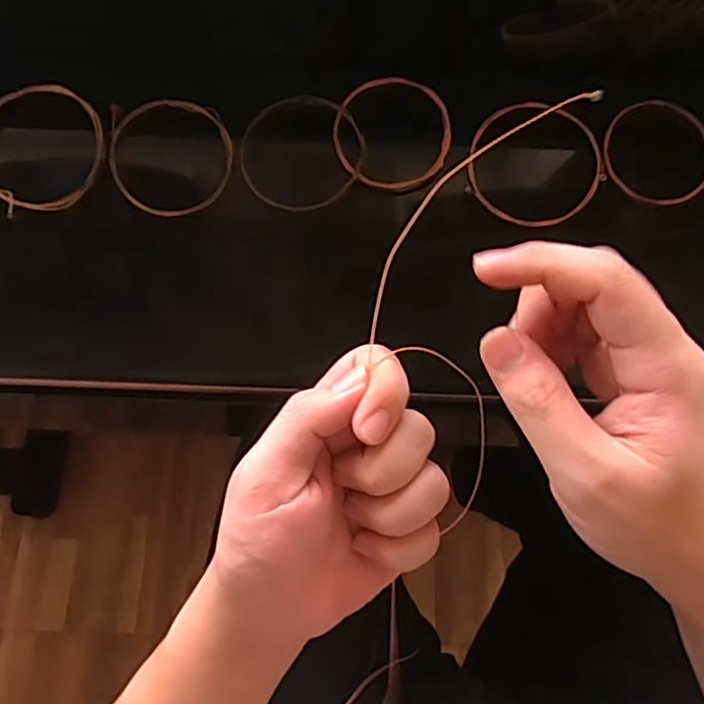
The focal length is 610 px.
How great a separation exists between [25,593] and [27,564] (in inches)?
1.81

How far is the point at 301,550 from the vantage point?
22.2 centimetres

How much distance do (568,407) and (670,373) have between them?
0.032 meters

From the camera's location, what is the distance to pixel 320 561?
0.232m

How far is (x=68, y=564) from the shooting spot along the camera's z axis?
103.5 centimetres

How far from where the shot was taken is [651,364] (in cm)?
19.3

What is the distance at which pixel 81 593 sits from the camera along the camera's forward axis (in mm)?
1035

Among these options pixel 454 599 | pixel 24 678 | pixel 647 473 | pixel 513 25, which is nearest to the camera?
pixel 647 473

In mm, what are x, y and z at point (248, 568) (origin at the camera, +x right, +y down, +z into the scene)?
(-37, 79, 220)

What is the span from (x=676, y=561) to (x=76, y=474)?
1025 millimetres

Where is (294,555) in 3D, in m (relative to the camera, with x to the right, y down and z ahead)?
(-0.021, 0.074, 0.221)

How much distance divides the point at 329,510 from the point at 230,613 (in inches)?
2.26

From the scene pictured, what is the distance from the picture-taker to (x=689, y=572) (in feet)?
0.677

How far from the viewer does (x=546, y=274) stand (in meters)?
0.199

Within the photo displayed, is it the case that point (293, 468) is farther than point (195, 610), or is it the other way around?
point (195, 610)

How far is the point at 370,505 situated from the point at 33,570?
1010 mm

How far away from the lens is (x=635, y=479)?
19.3 centimetres

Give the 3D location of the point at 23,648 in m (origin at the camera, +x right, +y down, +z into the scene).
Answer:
(-0.541, 0.489, 0.991)

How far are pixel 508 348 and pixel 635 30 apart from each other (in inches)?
9.11

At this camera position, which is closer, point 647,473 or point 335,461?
point 647,473

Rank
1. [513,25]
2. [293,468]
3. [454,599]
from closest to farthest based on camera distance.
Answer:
1. [293,468]
2. [513,25]
3. [454,599]

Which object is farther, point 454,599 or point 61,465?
point 61,465

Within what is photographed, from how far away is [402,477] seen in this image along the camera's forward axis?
0.732ft
